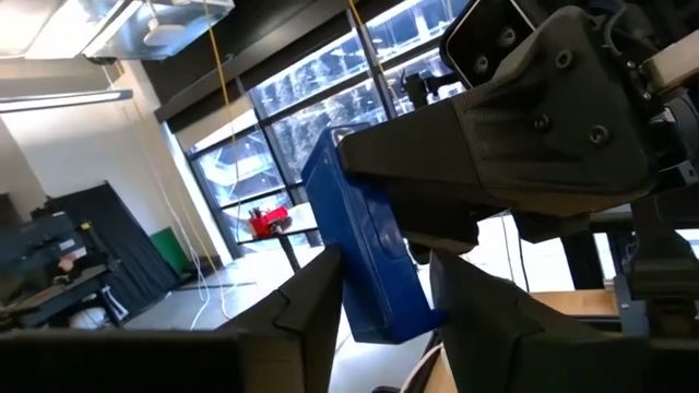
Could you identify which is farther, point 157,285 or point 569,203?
point 157,285

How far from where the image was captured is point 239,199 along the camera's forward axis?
468.8 centimetres

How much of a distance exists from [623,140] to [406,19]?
3385 mm

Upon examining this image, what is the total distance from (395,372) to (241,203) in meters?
3.372

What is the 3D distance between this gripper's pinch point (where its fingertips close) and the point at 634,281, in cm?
55.6

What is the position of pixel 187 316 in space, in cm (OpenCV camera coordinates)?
(-174.7, 122.5, 370.8)

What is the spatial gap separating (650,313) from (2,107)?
4.108m

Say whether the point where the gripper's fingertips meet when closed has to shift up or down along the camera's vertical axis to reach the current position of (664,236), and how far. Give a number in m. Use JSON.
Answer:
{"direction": "down", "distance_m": 0.030}

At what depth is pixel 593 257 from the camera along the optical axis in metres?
0.907

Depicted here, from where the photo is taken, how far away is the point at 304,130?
153.92 inches

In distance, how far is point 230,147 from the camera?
4450 mm

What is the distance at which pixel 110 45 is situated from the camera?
3232 millimetres

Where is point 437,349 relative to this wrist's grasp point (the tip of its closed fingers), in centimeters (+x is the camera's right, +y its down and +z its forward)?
(15.3, 26.9, 56.8)

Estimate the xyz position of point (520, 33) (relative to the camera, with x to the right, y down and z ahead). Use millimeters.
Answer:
(79, -79, 165)

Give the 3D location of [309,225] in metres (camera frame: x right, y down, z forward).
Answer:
(-0.287, 0.169, 2.356)

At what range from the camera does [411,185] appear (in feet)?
0.330

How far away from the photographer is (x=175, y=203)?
4.733 metres

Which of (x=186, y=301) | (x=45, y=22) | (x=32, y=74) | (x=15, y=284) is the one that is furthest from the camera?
(x=186, y=301)

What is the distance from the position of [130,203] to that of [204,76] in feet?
6.099

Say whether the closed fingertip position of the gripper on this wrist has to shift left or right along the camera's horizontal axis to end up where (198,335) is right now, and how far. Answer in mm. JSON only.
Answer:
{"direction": "left", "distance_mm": 26}

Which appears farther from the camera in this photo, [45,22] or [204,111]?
[204,111]

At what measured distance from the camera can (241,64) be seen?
3.723 metres

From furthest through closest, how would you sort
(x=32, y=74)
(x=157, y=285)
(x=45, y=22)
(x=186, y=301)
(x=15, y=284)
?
(x=157, y=285)
(x=186, y=301)
(x=32, y=74)
(x=45, y=22)
(x=15, y=284)

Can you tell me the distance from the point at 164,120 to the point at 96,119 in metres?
0.711

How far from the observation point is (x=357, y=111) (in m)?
3.565

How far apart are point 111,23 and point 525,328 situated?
3.788 meters

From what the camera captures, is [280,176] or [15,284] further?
[280,176]
